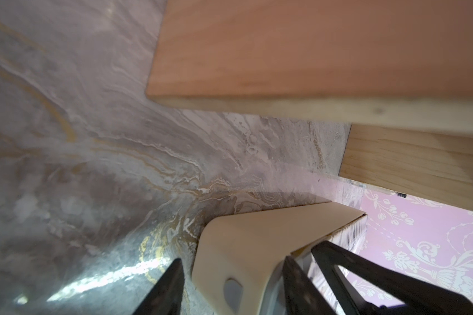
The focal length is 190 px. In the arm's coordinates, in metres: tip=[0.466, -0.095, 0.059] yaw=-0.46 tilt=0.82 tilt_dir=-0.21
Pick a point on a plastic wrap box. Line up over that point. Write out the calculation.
Plastic wrap box: at (246, 245)
Going straight down, the gripper lands at: (186, 227)
Offset right in the picture ~ 0.018 m
Offset up in the picture ~ -0.002 m
Picture right, in the arm's axes = (cos(yaw), sin(yaw)) = (cos(-0.46), sin(-0.46)) = (0.896, -0.444)
Picture up, in the arm's axes = (-sin(yaw), cos(yaw)) = (0.444, 0.896)
Move = offset right * picture right + offset up * picture up = 0.018 * (0.896, -0.444) + (-0.002) * (0.444, 0.896) = (0.015, -0.010) m
Target = tip + move = (0.466, -0.095) + (0.015, -0.010) = (0.481, -0.105) m
Distance to move = sqrt(0.015**2 + (-0.010)**2) = 0.018 m
Lined up before the move (within 0.02 m)? 0.018 < 0.02, so yes
